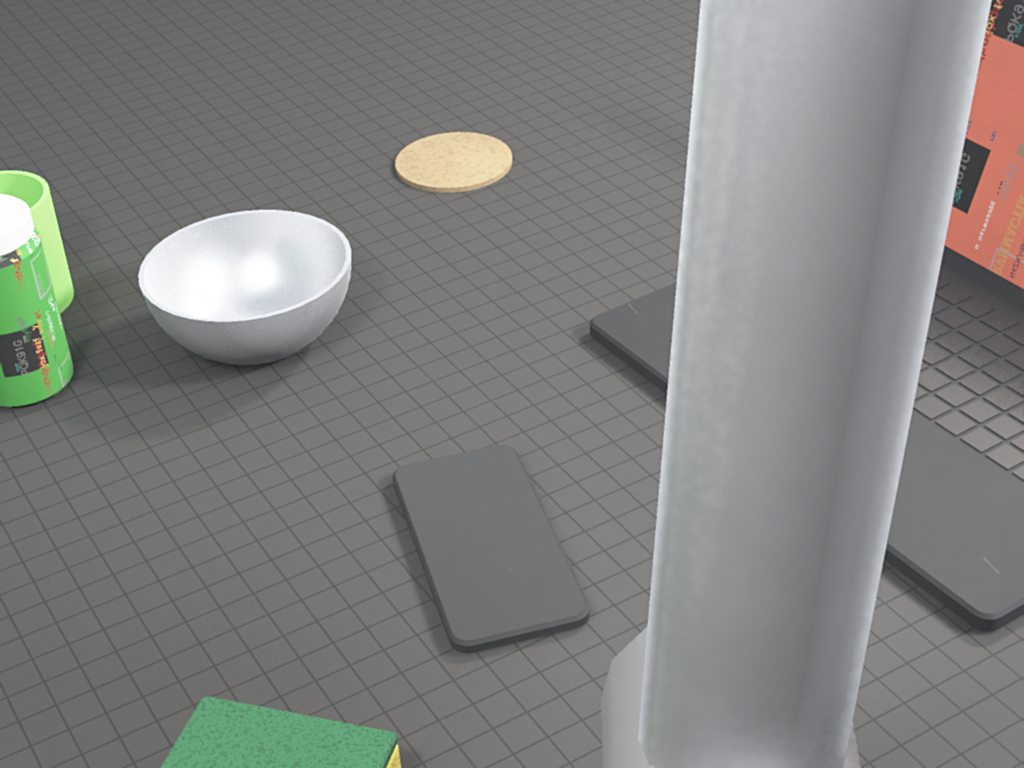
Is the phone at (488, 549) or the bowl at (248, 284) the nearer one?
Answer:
The phone.
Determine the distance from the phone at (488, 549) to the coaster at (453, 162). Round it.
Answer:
~44cm.
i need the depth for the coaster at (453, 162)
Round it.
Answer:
~124cm.
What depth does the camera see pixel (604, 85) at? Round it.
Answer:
~134cm.
